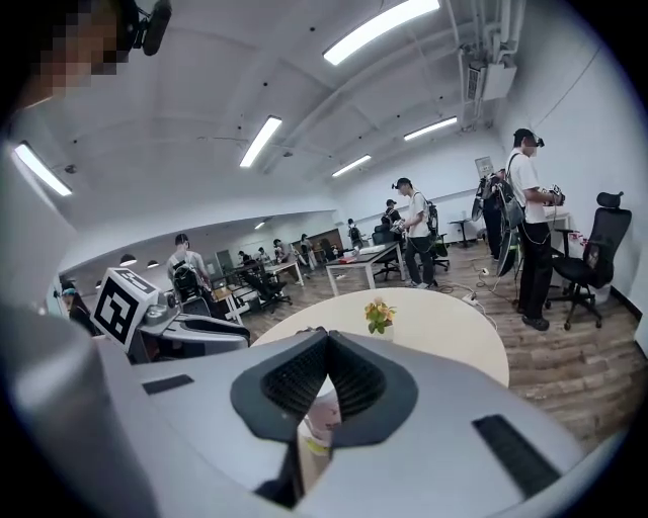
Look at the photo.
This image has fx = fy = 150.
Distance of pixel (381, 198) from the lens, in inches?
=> 190.3 in.
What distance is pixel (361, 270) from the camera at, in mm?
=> 4397 mm.
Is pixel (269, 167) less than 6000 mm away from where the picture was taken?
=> Yes.
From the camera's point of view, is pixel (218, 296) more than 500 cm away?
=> No.
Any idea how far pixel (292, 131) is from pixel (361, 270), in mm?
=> 3906 mm.
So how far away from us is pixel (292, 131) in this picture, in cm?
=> 260.3 cm.
